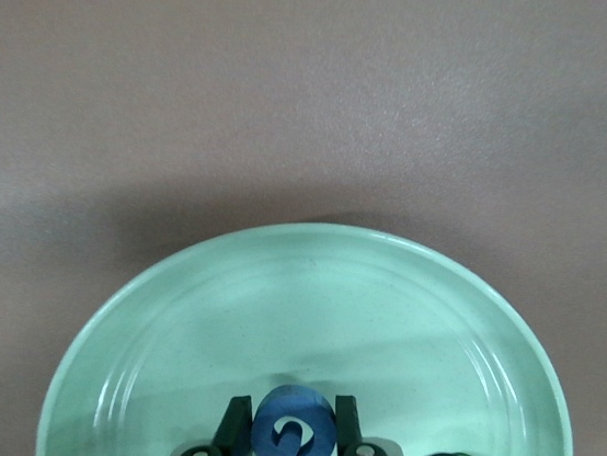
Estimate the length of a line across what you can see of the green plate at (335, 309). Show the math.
Actual size ≈ 17.1 cm
Opposite edges: (66, 354), (556, 379)
Apparent size = √((556 - 66)² + (379 - 354)²) = 491 px
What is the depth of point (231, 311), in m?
0.17
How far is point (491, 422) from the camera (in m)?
0.17
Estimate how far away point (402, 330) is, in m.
0.17
